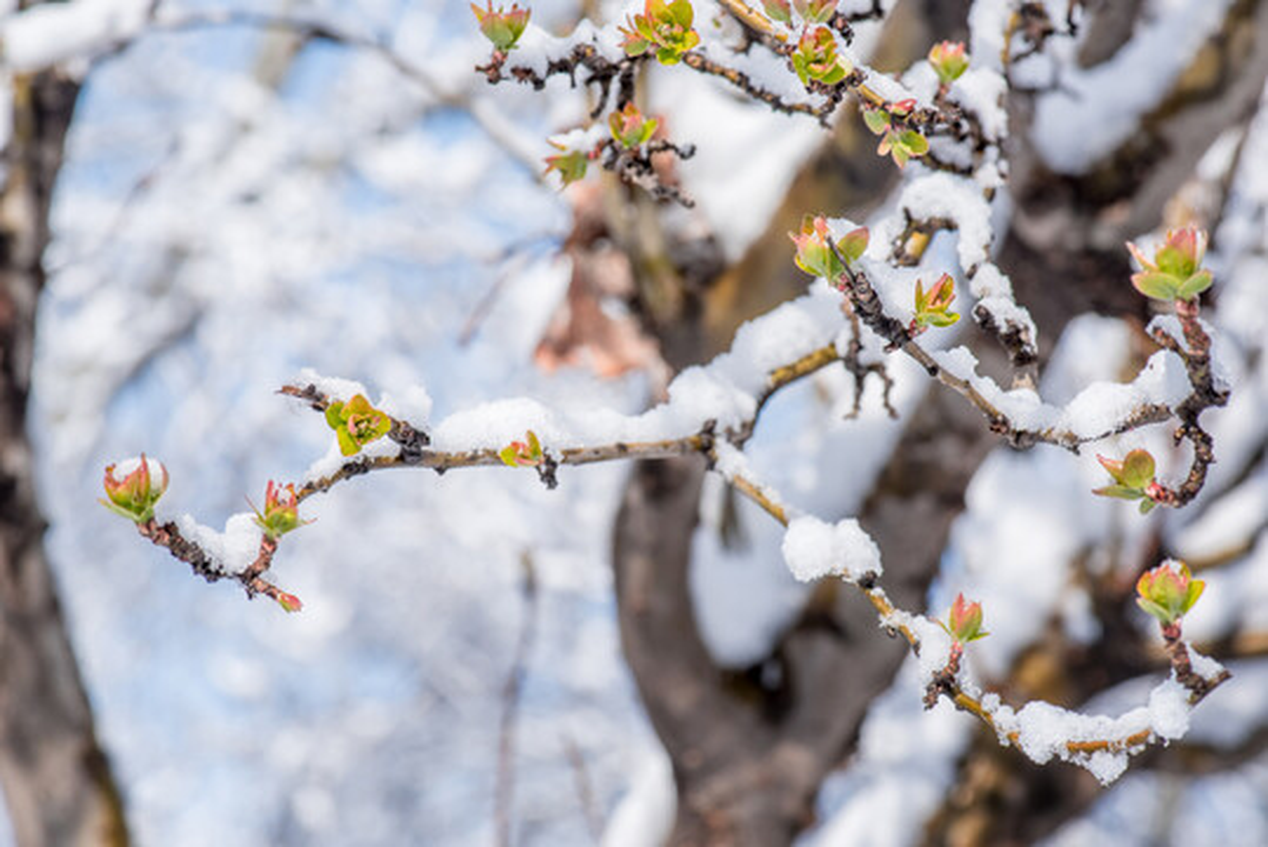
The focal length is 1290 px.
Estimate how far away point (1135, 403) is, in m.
0.401
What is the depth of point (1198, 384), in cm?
38.2
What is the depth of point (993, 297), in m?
0.433
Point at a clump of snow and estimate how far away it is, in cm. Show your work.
Pixel: (829, 549)
Edge pixels: (784, 542), (878, 558)
Span in pixels = √((878 − 784)² + (558 − 542)²) = 95 px
True span ≈ 3.2 cm
Depth = focal length × true span / span in pixels = 1290 × 3.2 / 95 = 43.5 cm
